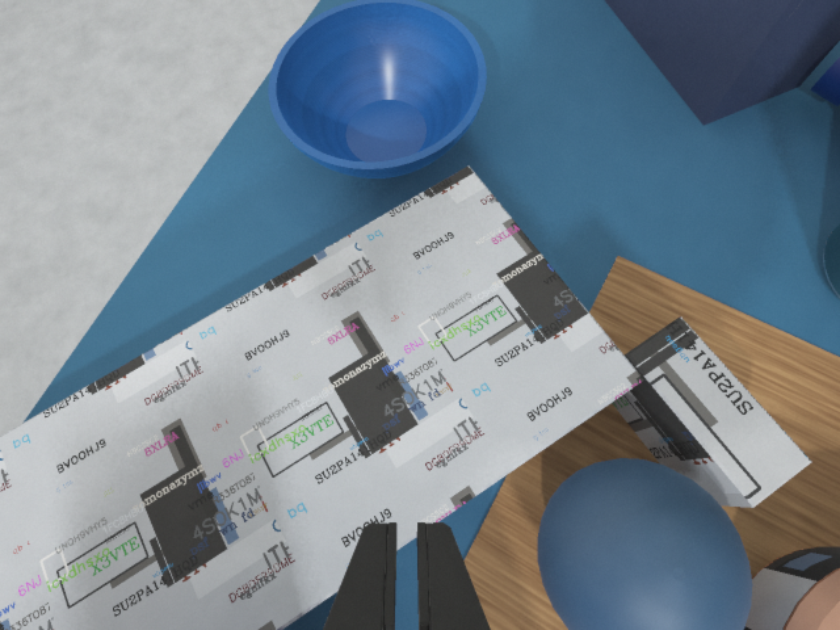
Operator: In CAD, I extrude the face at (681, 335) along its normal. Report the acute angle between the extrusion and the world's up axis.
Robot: Around 0°.
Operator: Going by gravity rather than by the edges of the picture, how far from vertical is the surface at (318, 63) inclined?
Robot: Around 32°.
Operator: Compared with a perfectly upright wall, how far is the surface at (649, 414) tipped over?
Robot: Around 0°.
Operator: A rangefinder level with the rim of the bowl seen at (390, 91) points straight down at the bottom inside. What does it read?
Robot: Around 3.3 centimetres.
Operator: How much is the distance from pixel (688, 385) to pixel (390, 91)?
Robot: Around 18.4 centimetres.
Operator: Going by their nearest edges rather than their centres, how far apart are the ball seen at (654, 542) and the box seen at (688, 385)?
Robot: Around 0.6 centimetres.
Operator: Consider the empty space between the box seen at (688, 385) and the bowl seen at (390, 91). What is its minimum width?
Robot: Around 10.1 centimetres.
